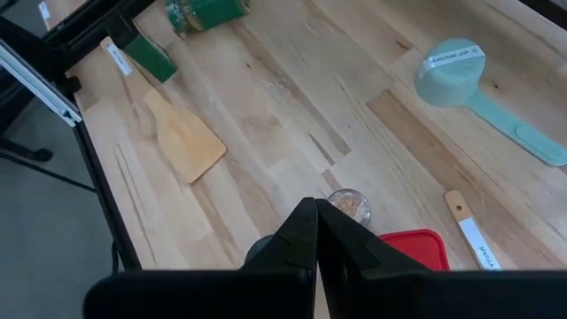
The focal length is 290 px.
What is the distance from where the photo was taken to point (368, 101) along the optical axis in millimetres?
321

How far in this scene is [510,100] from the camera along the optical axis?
284 millimetres

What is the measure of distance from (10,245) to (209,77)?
1.654 m

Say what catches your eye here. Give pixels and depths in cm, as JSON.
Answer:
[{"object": "tiny pale jar", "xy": [347, 204], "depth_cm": 23.7}]

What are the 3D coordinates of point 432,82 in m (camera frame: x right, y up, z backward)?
(0.142, 0.076, -0.281)

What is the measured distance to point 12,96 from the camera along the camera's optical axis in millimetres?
457

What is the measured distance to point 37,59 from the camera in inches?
16.78

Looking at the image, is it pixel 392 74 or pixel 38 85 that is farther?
pixel 38 85

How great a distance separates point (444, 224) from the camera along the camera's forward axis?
0.268 metres

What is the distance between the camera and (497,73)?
0.967 feet

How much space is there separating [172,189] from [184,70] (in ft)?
0.558

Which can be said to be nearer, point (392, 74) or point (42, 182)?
point (392, 74)

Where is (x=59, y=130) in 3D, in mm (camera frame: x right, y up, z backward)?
(-1214, 158, -1505)

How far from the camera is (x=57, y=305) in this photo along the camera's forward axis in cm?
120.4

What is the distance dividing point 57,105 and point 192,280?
19.97 inches

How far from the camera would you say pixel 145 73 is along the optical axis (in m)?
0.420

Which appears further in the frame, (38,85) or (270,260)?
(38,85)

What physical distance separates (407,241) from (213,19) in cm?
37.2
